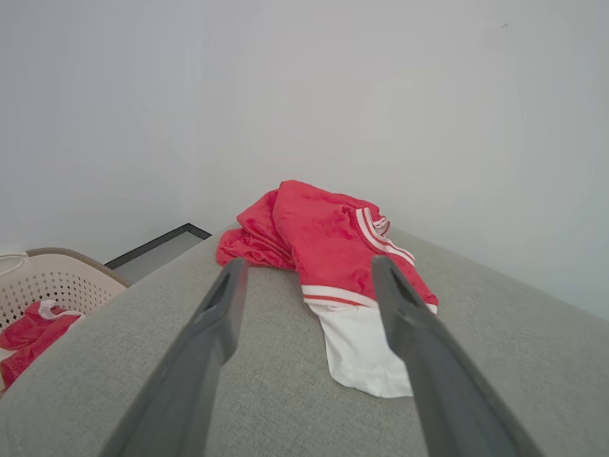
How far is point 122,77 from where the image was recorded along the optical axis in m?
0.62

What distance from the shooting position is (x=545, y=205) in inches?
21.83

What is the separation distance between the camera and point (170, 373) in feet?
0.21

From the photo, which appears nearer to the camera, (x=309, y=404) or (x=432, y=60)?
(x=309, y=404)

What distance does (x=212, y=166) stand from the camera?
2.699 ft

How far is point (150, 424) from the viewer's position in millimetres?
57

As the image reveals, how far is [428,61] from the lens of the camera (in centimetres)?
53.4

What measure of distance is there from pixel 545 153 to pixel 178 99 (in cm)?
77.5

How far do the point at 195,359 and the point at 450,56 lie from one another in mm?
621

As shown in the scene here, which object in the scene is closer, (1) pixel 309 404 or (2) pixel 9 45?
(1) pixel 309 404

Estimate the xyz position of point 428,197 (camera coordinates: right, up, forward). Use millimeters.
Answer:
(254, 64, 629)

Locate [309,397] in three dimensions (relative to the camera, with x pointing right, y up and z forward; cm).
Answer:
(0.4, -12.7, 23.7)

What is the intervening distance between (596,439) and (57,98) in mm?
856

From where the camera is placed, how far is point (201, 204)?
898 mm

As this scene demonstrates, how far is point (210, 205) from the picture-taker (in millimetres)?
885

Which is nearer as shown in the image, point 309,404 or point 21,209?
point 309,404

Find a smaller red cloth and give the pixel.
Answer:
(33, 331)

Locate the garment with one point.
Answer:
(336, 254)

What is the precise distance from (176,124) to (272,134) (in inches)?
10.06
